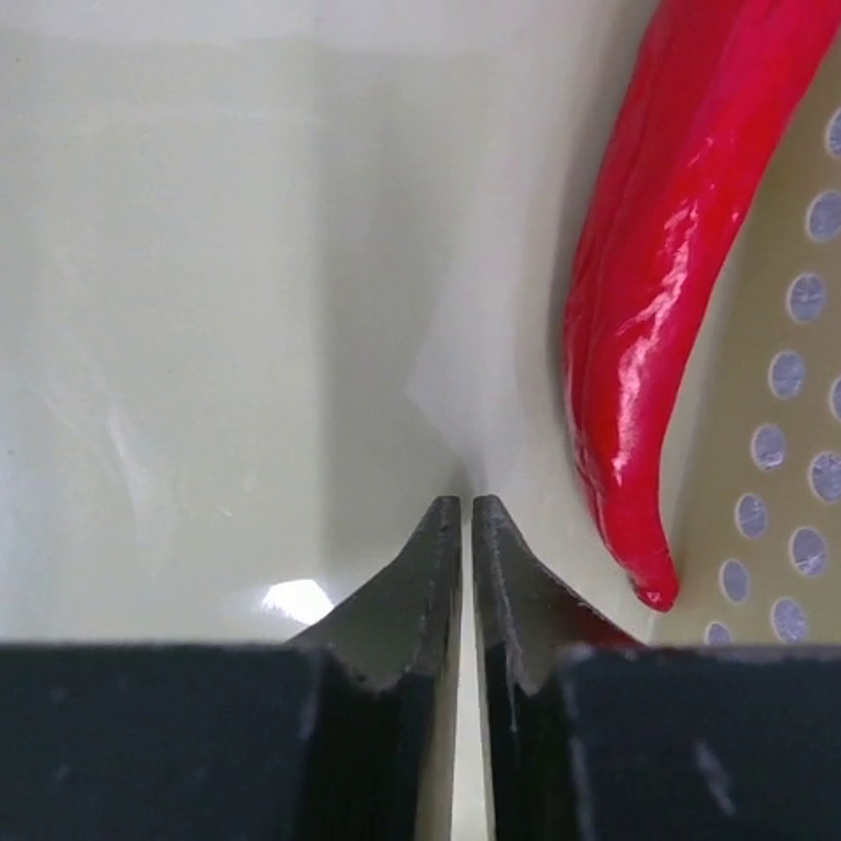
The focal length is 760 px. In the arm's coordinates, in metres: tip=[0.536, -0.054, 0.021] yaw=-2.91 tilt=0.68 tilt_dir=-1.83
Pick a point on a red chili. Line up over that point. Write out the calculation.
Red chili: pixel (727, 51)
Spot straight below the gripper: (459, 500)
Error right in the picture ≈ 0.031 m
Error up in the picture ≈ 0.081 m
Picture right, in the arm's axes = (cos(yaw), sin(yaw)) = (cos(-2.91), sin(-2.91)) = (-0.973, -0.230)
Picture up, in the arm's axes = (-sin(yaw), cos(yaw)) = (0.230, -0.973)
Move = error right * picture right + error up * picture up = 0.031 * (-0.973, -0.230) + 0.081 * (0.230, -0.973) = (-0.012, -0.086) m
Target = tip + move = (0.536, -0.054) + (-0.012, -0.086) = (0.524, -0.140) m
Length of the move = sqrt((-0.012)^2 + (-0.086)^2) = 0.087 m
Already lined up (within 0.02 m)? 0.087 >= 0.02, so no
